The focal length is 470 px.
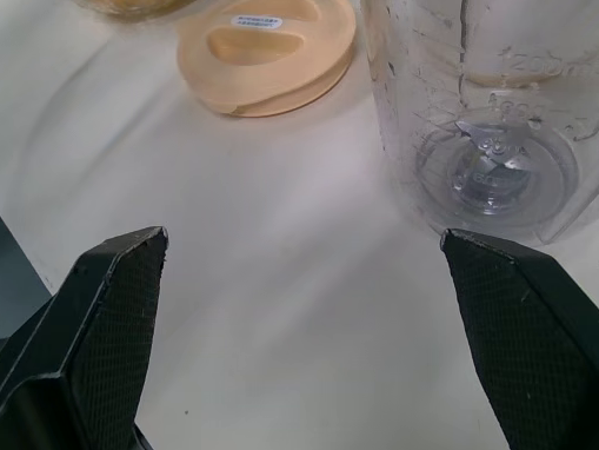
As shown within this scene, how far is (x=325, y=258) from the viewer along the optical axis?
0.236 meters

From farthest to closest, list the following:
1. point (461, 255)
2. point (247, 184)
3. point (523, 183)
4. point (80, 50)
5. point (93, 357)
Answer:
point (80, 50) → point (247, 184) → point (523, 183) → point (461, 255) → point (93, 357)

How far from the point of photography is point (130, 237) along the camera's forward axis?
0.088 meters

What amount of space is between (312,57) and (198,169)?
0.102 meters

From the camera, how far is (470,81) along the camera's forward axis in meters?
0.139

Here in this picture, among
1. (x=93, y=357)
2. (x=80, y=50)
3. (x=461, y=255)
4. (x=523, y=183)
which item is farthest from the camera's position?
(x=80, y=50)

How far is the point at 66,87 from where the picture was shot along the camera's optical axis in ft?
1.175

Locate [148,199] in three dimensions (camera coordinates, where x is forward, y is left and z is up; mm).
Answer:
(279, 92, 16)

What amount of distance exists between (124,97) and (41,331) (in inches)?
12.35

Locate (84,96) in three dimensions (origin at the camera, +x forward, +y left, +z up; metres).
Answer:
(0.347, 0.167, 0.100)

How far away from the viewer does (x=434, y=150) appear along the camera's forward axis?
18.5 cm

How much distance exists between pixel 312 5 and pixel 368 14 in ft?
0.636

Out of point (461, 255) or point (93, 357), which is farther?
point (461, 255)

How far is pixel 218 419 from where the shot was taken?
203mm

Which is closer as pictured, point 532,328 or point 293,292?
point 532,328

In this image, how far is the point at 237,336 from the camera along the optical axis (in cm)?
22.1

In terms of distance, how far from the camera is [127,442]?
7.3 centimetres

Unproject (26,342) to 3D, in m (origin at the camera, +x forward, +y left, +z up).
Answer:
(0.058, 0.036, -0.015)

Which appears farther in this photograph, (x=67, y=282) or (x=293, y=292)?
(x=293, y=292)

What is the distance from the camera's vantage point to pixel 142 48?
0.366 metres

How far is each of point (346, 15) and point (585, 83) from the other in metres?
0.224

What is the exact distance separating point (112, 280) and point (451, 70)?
0.115m

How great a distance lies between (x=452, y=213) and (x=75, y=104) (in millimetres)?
286
